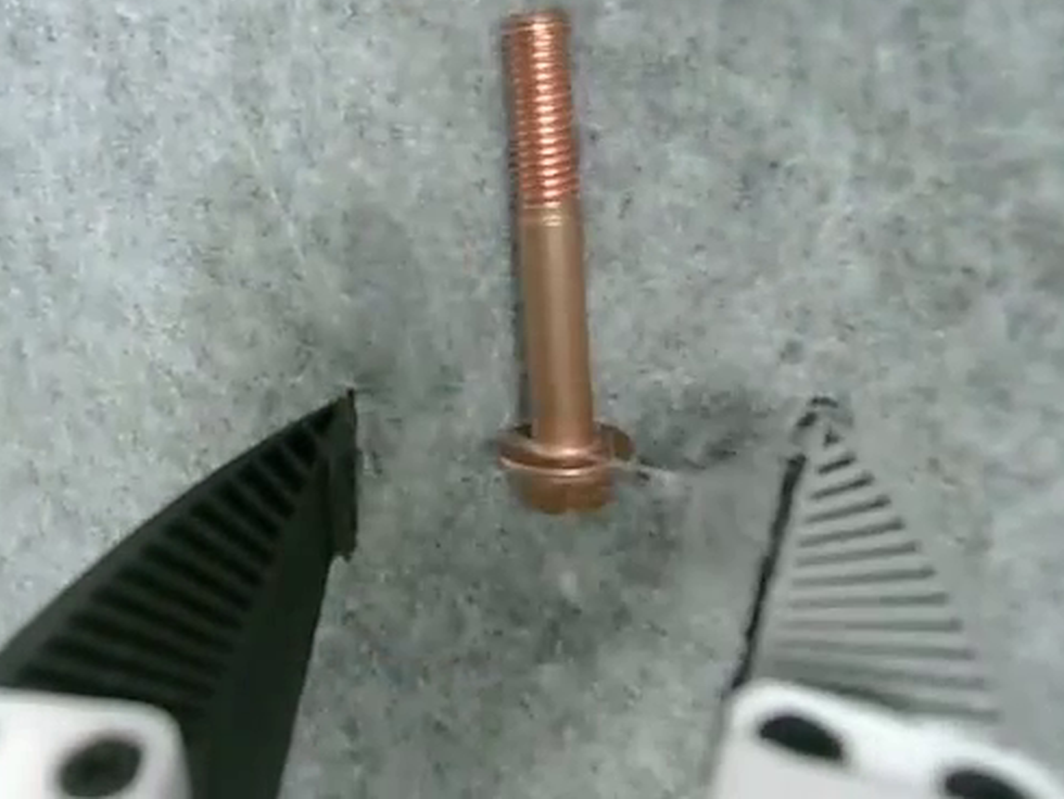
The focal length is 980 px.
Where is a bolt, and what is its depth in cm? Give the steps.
Position in the image: (546, 248)
Endpoints: (565, 18), (565, 511)
Size in pixels = 511 − 18 = 493 px
Physical size ≈ 8.0 cm
Distance = focal length × physical size / size in pixels = 980 × 8.0 / 493 = 15.9 cm
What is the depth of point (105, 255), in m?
0.220
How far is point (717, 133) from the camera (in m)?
0.145
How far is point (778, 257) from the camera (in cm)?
14.6
